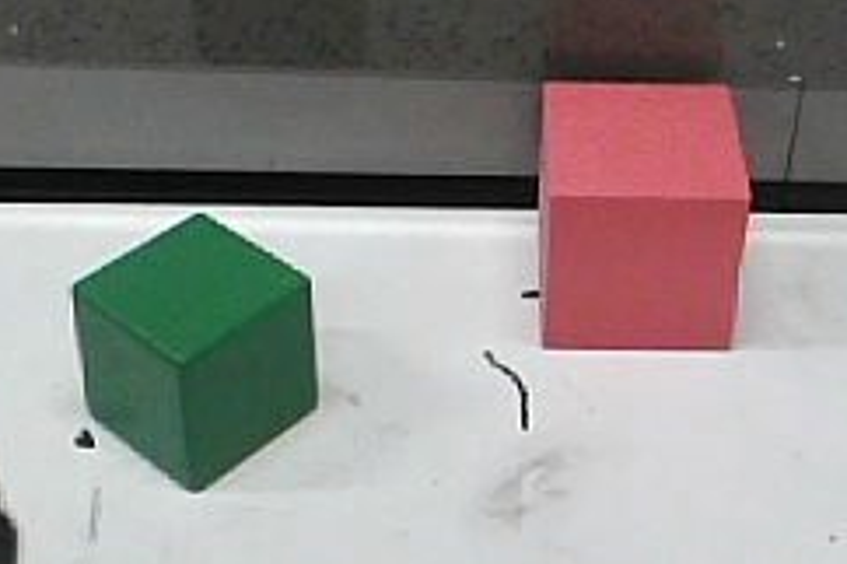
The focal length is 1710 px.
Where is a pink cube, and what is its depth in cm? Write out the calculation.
Position in the image: (642, 166)
Edges: (644, 85), (644, 348)
Apparent size = 348 - 85 = 263 px
Real size ≈ 8.2 cm
Distance from the camera = focal length × real size / apparent size = 1710 × 8.2 / 263 = 53.3 cm
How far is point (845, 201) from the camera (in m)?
0.593
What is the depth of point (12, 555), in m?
0.109
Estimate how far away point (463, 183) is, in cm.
59.0
